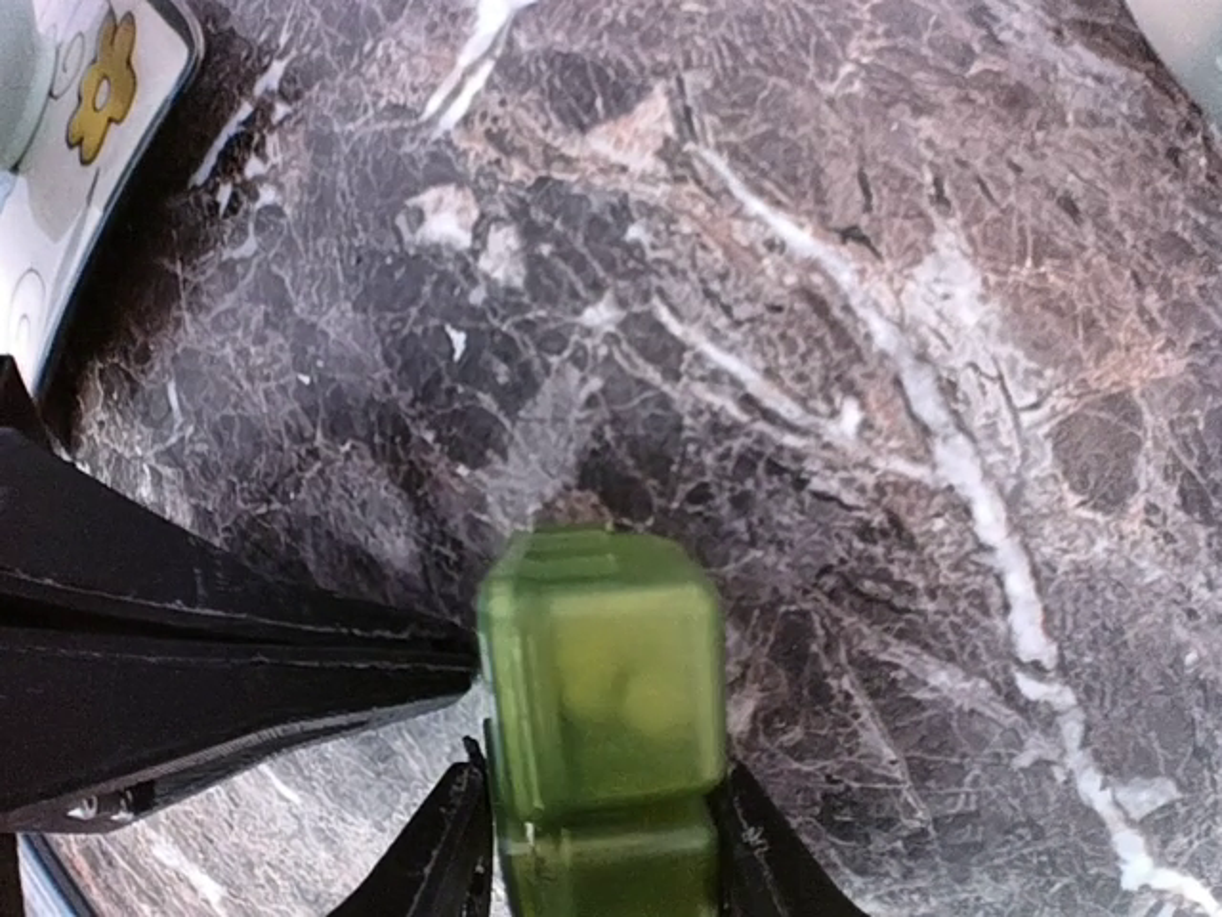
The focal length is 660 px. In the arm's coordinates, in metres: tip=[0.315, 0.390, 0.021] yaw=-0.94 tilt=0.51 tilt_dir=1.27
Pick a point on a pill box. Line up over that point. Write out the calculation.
Pill box: pixel (604, 671)
Spot straight below the gripper: (595, 792)
Gap right in the image: about 0.011 m
Gap up in the image: about 0.032 m
Image right, in the arm's axes = (cos(yaw), sin(yaw)) = (cos(-0.94), sin(-0.94)) = (0.590, -0.808)
Image up, in the arm's axes = (-sin(yaw), cos(yaw)) = (0.808, 0.590)
Move = gap right * image right + gap up * image up = 0.011 * (0.590, -0.808) + 0.032 * (0.808, 0.590) = (0.032, 0.010) m
Goal = tip + move = (0.315, 0.390) + (0.032, 0.010) = (0.347, 0.400) m
Length of the move = sqrt(0.032^2 + 0.010^2) = 0.034 m
Already lined up (within 0.02 m)? 0.034 >= 0.02, so no
